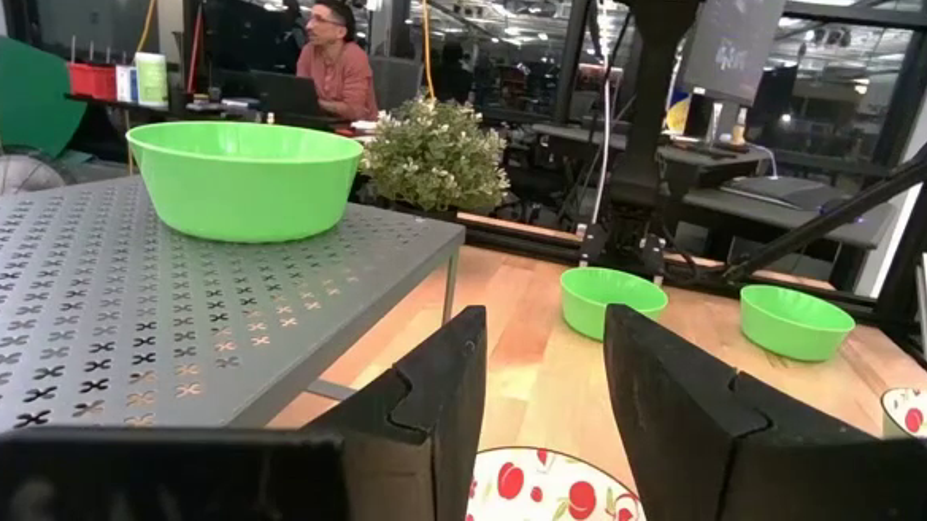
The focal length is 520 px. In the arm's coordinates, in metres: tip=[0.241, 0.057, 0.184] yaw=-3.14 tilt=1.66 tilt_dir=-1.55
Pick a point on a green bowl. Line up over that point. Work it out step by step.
Green bowl: at (245, 177)
Where the gripper would land: below the picture
Error right in the picture: about -0.140 m
Error up in the picture: about 0.165 m
Picture right, in the arm's axes = (cos(yaw), sin(yaw)) = (cos(-3.14), sin(-3.14)) = (-1.000, -0.002)
Picture up, in the arm's axes = (-sin(yaw), cos(yaw)) = (0.002, -1.000)
Move = error right * picture right + error up * picture up = -0.140 * (-1.000, -0.002) + 0.165 * (0.002, -1.000) = (0.140, -0.165) m
Target = tip + move = (0.241, 0.057) + (0.140, -0.165) = (0.381, -0.108) m
Length of the move = sqrt(0.140^2 + (-0.165)^2) = 0.216 m
Lined up already (within 0.02 m)? 0.216 >= 0.02, so no
